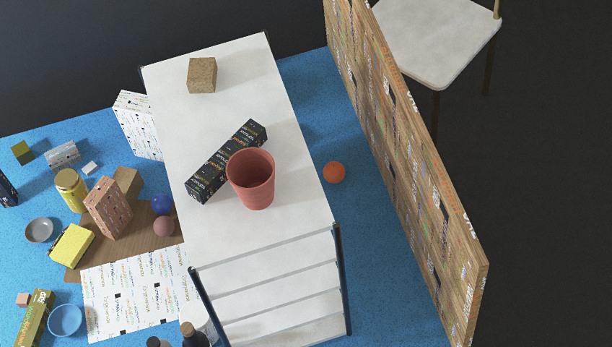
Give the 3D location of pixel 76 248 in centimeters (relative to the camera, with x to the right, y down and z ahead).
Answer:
(-60.4, 19.7, 215.9)

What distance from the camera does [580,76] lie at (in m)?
3.427

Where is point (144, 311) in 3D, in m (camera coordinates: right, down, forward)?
(-0.410, 0.349, 2.080)

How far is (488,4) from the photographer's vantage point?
145.06 inches

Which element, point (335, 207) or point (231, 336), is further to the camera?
point (335, 207)

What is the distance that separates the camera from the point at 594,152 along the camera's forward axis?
3225mm

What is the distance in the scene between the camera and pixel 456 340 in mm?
1882

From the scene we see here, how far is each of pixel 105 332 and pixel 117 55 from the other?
0.846 meters

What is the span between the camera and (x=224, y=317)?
1.744 meters

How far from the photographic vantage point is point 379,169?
7.314ft

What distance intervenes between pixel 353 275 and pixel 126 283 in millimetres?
588

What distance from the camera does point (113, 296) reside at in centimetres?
210.9

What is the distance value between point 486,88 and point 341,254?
194.2 centimetres

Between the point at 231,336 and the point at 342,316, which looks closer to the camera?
the point at 231,336

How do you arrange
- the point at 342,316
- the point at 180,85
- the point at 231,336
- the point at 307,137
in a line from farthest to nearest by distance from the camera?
the point at 307,137
the point at 342,316
the point at 231,336
the point at 180,85

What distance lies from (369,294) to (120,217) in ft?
2.258

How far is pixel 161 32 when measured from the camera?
7.944 feet
